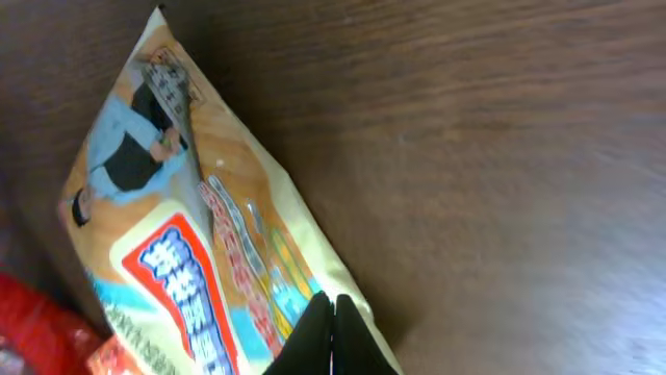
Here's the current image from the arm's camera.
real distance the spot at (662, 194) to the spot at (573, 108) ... 3.7 cm
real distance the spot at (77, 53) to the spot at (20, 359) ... 18.0 cm
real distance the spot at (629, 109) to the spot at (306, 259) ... 12.1 cm
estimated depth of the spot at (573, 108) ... 10.9 cm
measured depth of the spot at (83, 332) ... 22.5 cm
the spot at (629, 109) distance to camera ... 10.3 cm
